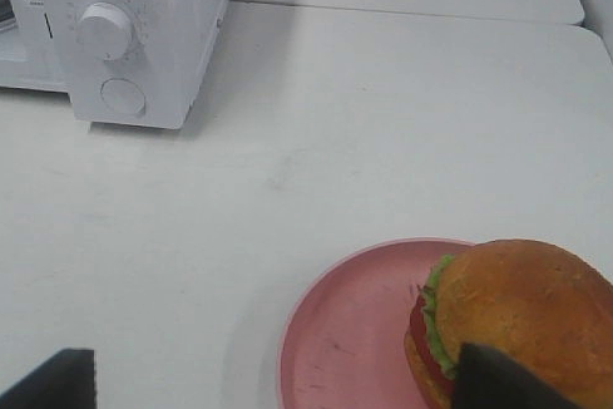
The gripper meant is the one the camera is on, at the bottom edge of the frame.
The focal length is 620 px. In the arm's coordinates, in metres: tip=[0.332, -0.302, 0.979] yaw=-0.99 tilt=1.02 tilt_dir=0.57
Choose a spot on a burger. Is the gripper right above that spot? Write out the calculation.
Burger: at (532, 330)
Going straight down, the gripper lands: below the image
Offset right in the image ≈ 0.131 m
Offset up in the image ≈ 0.097 m
Image right, in the arm's axes = (cos(yaw), sin(yaw)) = (cos(-0.99), sin(-0.99)) = (0.549, -0.836)
Image up, in the arm's axes = (-sin(yaw), cos(yaw)) = (0.836, 0.549)
Move = offset right · image right + offset up · image up = 0.131 · (0.549, -0.836) + 0.097 · (0.836, 0.549) = (0.153, -0.056) m
New position = tip + move = (0.332, -0.302) + (0.153, -0.056) = (0.485, -0.358) m
Distance to move = √(0.153² + (-0.056)²) = 0.163 m
Lined up (within 0.02 m)? 0.163 ≥ 0.02, so no
